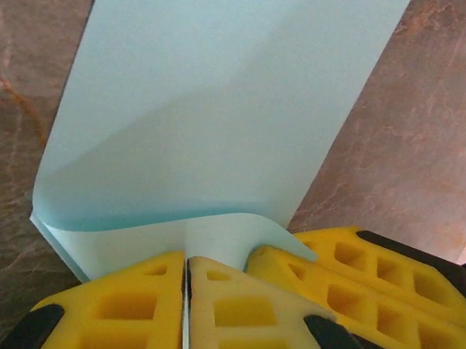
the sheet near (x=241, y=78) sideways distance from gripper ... Right 1.4 centimetres.
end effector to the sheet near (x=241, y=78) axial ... 2.0 centimetres.
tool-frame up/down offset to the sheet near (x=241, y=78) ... Up 4.7 centimetres.
